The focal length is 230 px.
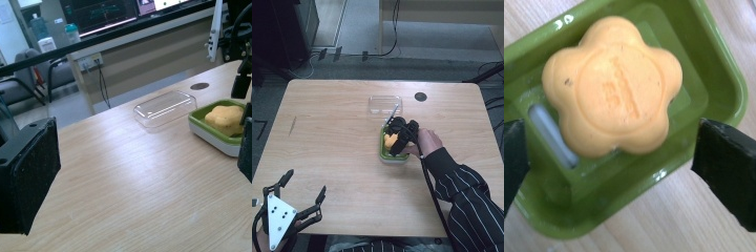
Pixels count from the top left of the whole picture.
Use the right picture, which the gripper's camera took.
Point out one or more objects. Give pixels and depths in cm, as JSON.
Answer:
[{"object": "green soap dish", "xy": [724, 67], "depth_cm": 12.0}, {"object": "orange flower-shaped soap", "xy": [612, 87], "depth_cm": 7.9}]

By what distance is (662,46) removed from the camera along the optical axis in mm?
131

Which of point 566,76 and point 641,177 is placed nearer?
point 566,76

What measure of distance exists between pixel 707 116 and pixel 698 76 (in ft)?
0.074

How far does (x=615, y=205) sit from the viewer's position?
103 millimetres

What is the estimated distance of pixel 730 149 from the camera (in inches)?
3.00

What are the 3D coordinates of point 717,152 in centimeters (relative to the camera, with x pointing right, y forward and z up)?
(2.9, 8.1, -0.9)

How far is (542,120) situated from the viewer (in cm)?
11.6

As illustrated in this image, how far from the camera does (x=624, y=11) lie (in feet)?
0.380

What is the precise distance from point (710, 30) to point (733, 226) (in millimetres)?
130

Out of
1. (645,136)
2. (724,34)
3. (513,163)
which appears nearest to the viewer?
(513,163)

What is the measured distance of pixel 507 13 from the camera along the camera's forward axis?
12.3 cm

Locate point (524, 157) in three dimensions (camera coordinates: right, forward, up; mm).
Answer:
(-39, 81, -12)

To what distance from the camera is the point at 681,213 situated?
156 millimetres

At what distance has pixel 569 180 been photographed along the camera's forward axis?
0.124 m

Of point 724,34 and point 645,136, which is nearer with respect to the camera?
point 645,136

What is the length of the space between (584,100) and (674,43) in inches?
2.89
